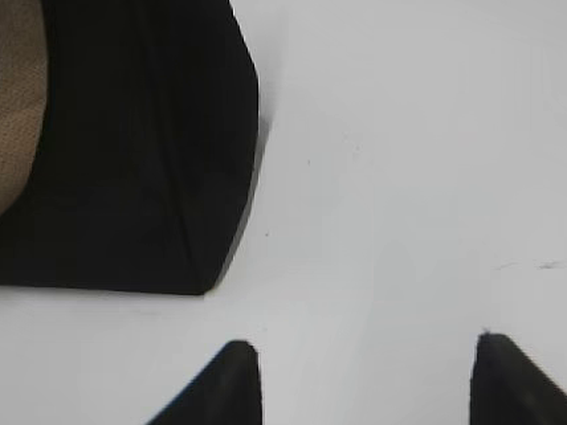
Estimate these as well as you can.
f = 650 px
the move, not forward, that aims the claw at the bag seen at (110, 122)? Answer: Left 114 mm, then up 6 mm.
Along the gripper's axis, how far is the bag seen at (110, 122) ahead of the jaws? Answer: 198 mm.
